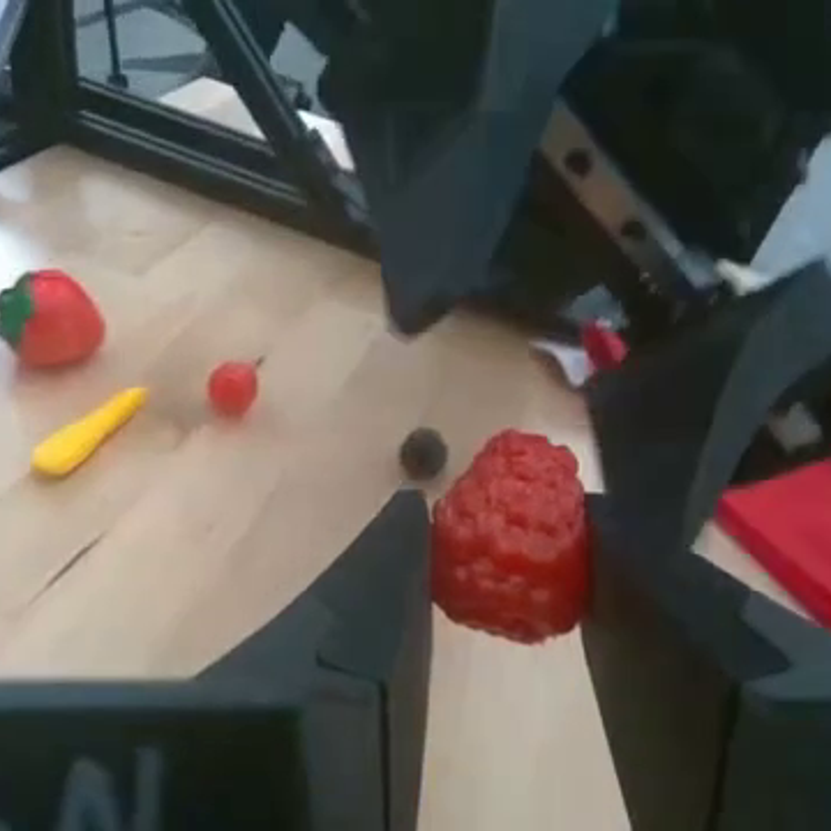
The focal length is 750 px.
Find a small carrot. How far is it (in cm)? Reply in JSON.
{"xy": [77, 439], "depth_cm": 32.4}
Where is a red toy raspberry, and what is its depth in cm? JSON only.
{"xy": [506, 515], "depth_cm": 9.7}
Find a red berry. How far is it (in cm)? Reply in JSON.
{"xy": [236, 377], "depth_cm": 36.0}
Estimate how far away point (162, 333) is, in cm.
40.4
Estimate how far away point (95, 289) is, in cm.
41.8
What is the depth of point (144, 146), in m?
0.516
